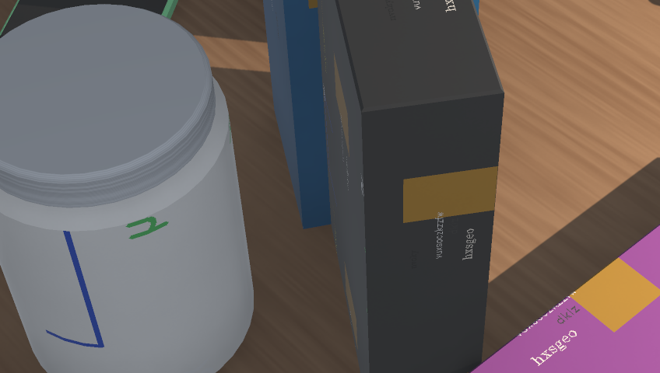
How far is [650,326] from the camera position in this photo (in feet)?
1.473

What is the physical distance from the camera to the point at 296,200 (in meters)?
0.539

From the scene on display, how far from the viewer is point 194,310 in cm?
44.5

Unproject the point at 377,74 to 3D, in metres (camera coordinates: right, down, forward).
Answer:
(0.013, -0.030, 0.354)

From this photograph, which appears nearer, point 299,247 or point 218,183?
point 218,183

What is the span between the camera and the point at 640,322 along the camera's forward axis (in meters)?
0.450

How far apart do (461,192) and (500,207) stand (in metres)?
0.160

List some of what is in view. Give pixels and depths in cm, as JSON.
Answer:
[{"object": "jar", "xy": [120, 195], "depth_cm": 39.3}]

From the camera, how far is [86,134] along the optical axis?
396 mm

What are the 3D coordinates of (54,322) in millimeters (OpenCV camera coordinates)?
(-93, 46, 441)

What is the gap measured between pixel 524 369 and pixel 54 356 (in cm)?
16.4

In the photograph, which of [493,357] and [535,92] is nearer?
[493,357]

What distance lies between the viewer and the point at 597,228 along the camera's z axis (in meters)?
0.524

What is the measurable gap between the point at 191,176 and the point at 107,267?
0.040 metres

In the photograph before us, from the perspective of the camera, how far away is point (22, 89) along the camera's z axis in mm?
410

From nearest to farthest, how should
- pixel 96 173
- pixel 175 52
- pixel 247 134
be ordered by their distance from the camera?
pixel 96 173 < pixel 175 52 < pixel 247 134

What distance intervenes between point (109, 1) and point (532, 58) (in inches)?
7.85

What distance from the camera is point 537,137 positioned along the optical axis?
558 mm
